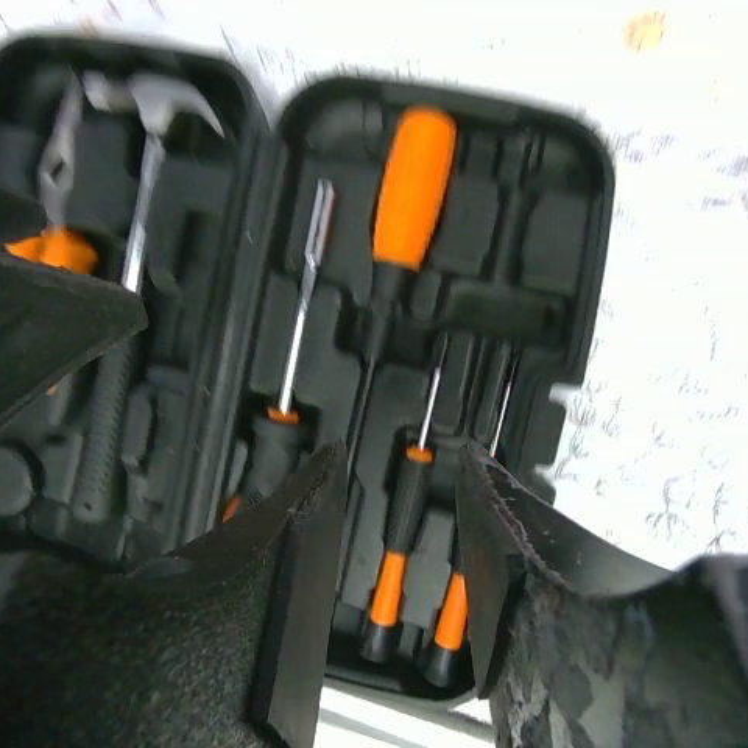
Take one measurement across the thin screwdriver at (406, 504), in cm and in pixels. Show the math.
Real size: about 14.3 cm
Opposite edges: (371, 659), (445, 339)
Apparent size = sqrt((445 - 371)^2 + (659 - 339)^2) = 328 px
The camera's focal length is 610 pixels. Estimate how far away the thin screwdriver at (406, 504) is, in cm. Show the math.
Distance = focal length * real size / apparent size = 610 * 14.3 / 328 = 26.6 cm
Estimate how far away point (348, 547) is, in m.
0.269
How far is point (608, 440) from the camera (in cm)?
27.0
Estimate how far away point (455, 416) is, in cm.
25.6
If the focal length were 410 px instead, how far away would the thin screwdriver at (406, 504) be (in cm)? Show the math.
Distance = focal length * real size / apparent size = 410 * 14.3 / 328 = 17.9 cm
